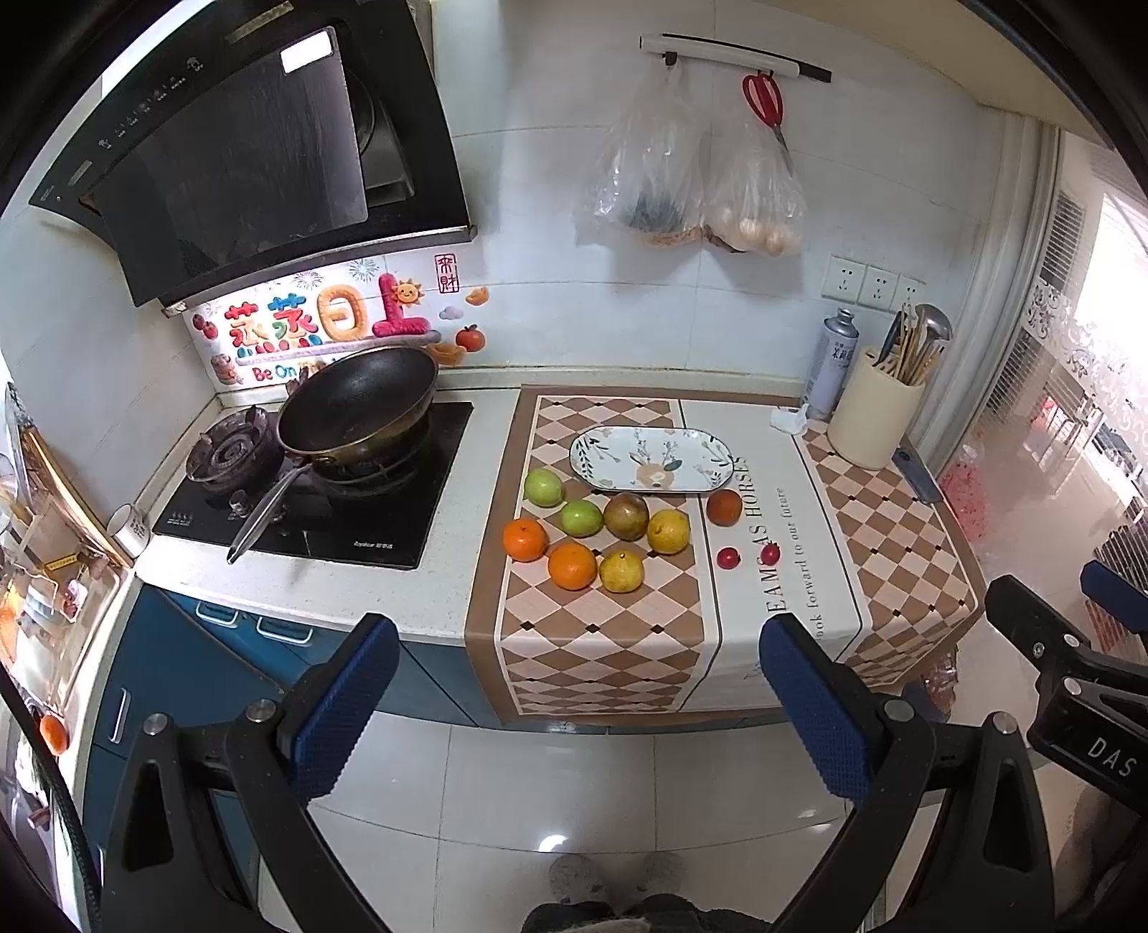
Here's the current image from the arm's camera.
To push the black wok off the nearer of the photo's left and right edges, which side of it do I poke, right or left?

right

Were the utensil holder at (874, 413) exchanged with an item placed at the very middle of the picture, in which direction, left or right, would the utensil holder at (874, 413) be carried?

left

